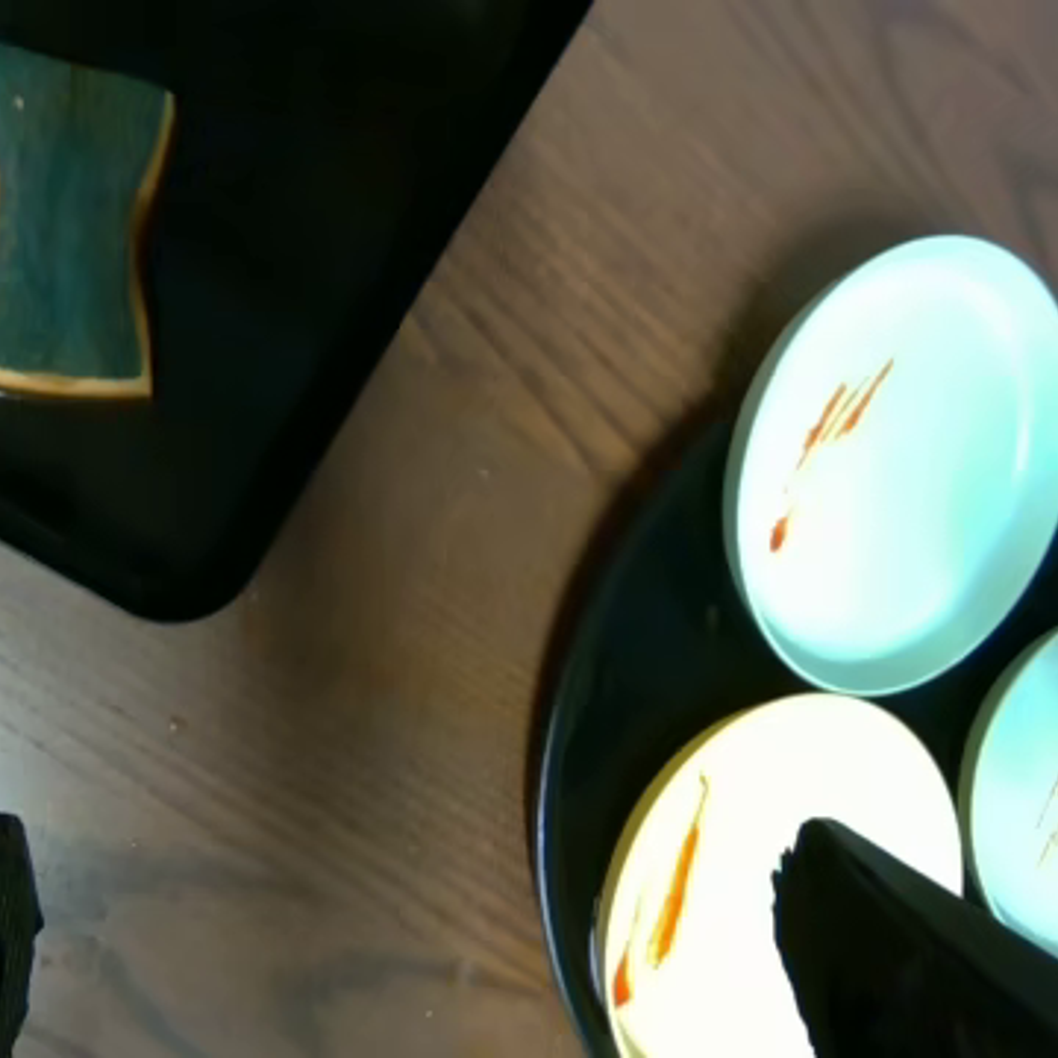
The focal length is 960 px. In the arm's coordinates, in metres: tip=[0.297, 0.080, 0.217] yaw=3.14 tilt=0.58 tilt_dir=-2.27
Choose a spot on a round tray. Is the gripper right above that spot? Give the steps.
Round tray: pixel (665, 665)
Going straight down, the gripper lands at: (128, 619)
Offset right in the image ≈ 0.204 m
Offset up in the image ≈ -0.026 m
Image right, in the arm's axes = (cos(yaw), sin(yaw)) = (cos(3.14), sin(3.14)) = (-1.000, 0.002)
Image up, in the arm's axes = (-sin(yaw), cos(yaw)) = (-0.002, -1.000)
Move = offset right × image right + offset up × image up = 0.204 × (-1.000, 0.002) + (-0.026) × (-0.002, -1.000) = (-0.204, 0.026) m
New position = tip + move = (0.297, 0.080) + (-0.204, 0.026) = (0.093, 0.106) m
Length of the move = √((-0.204)² + 0.026²) = 0.206 m
Lined up (within 0.02 m)? 0.206 ≥ 0.02, so no
